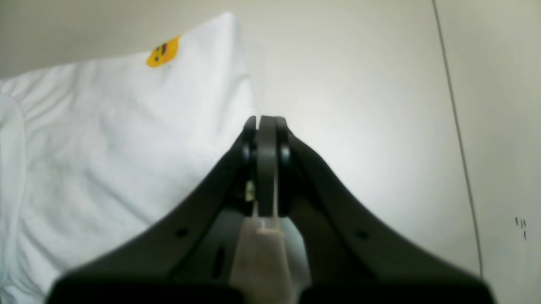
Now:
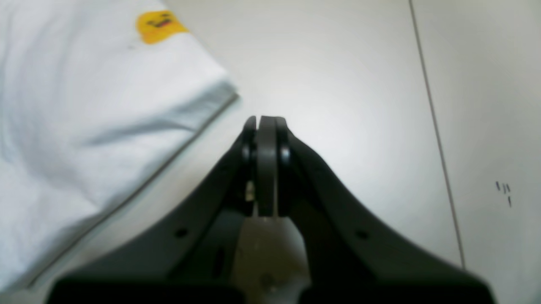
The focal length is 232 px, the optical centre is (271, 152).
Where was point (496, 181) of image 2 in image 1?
[515, 217]
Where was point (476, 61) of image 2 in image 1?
[497, 105]
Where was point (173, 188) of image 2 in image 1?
hidden
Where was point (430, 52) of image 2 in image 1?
[454, 95]
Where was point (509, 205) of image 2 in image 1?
[524, 239]
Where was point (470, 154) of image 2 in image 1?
[489, 190]
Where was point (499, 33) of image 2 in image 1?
[518, 81]
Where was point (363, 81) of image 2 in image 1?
[392, 117]
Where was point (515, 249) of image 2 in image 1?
[530, 282]
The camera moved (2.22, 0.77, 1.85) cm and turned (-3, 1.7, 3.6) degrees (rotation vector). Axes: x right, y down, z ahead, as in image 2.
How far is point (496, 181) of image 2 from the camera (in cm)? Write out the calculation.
In image 1: (515, 217)
Lens distortion: too large to triangulate
Depth by eye ≈ 15.7 cm
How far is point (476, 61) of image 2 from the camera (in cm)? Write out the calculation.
In image 1: (497, 105)
Lens distortion: small
Corrected for the turn = (497, 105) rotated by (3, -1.7, -3.6) degrees = (483, 80)
Parallax in y = 80 - 61 = 19 px
Pixels from centre = 80 - 152 = -72 px
Depth = (focal length * move down - pixels from centre * move ahead) / parallax = (232 * 0.77 - (-72) * 1.85) / 19 = (178.64 - (-133.2)) / 19 = 311.84 / 19 = 16.4 cm
